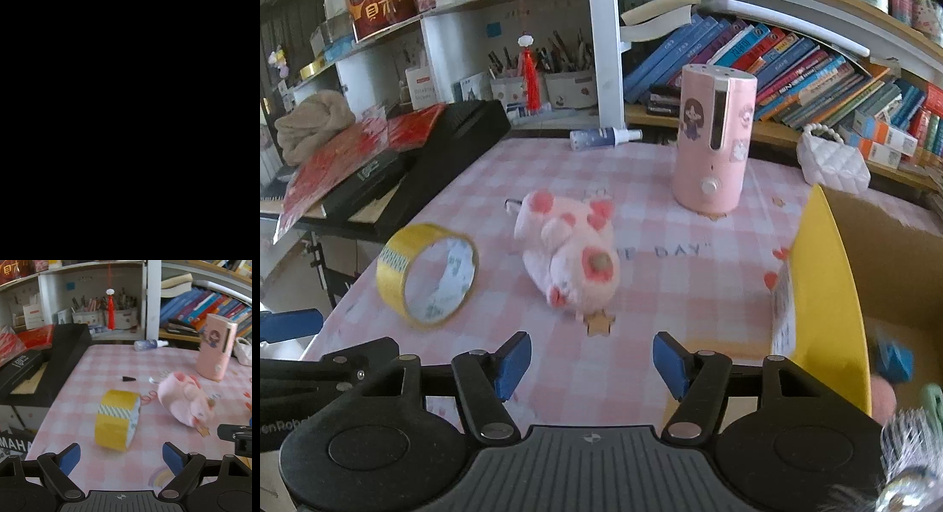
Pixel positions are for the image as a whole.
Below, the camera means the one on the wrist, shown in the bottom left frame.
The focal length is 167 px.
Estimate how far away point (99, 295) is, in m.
0.671
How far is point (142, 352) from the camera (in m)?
0.507
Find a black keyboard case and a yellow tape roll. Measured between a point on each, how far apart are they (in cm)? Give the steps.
Black keyboard case: at (68, 361), depth: about 41.0 cm
Yellow tape roll: at (117, 420), depth: about 20.0 cm
Difference in the image plane: about 19.1 cm
Depth difference = 41.0 - 20.0 = 21.0 cm
Straight-line distance = sqrt(difference in the image plane^2 + depth difference^2) = sqrt(19.1^2 + 21.0^2) = 28.4 cm
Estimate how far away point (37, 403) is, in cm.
35.5
